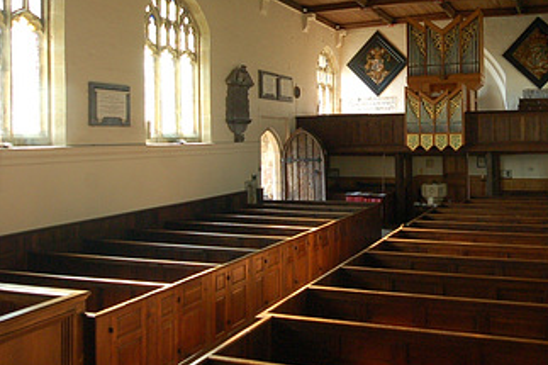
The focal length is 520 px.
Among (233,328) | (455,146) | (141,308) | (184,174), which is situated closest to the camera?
(141,308)

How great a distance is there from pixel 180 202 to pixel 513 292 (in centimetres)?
559

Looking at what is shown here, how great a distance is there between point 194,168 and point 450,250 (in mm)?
4706

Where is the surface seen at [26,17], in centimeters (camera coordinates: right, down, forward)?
(-272, -189, 639)

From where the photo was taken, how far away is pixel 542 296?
3.54m

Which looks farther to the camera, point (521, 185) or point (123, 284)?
point (521, 185)

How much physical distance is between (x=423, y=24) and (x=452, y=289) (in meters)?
8.23

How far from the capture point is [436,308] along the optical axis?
3401mm

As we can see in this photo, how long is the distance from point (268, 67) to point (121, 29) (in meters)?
3.83

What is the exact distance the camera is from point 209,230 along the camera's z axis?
7.38 m

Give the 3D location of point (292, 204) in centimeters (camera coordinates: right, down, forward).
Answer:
(38, 36, 933)

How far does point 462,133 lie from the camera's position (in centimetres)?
985

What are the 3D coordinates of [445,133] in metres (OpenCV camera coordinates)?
(3.46, -0.98, 10.05)

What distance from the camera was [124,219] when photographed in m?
7.38

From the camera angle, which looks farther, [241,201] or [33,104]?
[241,201]

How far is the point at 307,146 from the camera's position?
11002mm

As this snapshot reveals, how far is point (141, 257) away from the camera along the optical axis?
20.8ft

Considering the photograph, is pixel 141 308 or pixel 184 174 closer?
pixel 141 308

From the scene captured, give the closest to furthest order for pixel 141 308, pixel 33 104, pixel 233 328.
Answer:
pixel 141 308, pixel 233 328, pixel 33 104

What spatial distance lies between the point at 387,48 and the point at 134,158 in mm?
8001

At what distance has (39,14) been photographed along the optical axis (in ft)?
21.3

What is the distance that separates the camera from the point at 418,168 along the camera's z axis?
38.1ft

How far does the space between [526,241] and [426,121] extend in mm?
5364
